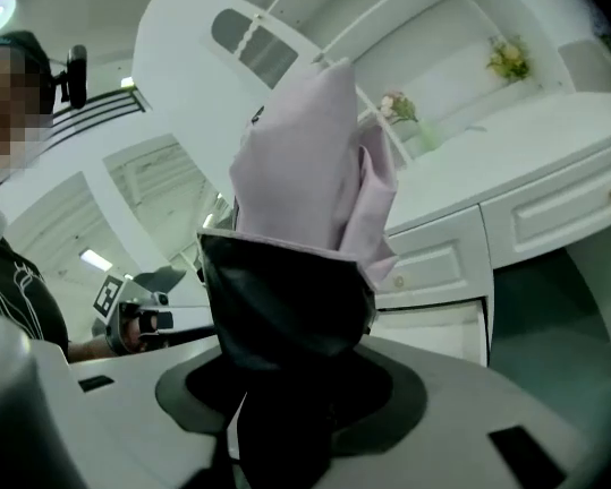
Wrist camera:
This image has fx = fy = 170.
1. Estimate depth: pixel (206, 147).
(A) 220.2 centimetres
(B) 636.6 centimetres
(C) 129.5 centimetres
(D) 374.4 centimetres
C
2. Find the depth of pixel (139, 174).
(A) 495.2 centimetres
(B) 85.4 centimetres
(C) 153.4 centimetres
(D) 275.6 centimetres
C
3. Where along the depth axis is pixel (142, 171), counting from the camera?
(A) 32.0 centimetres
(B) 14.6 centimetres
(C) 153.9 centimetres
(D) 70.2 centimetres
C
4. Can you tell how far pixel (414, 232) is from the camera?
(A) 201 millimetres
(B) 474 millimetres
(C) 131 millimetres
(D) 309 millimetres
D
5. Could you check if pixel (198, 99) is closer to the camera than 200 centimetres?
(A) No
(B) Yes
B
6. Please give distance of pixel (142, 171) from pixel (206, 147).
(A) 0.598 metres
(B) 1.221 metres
B
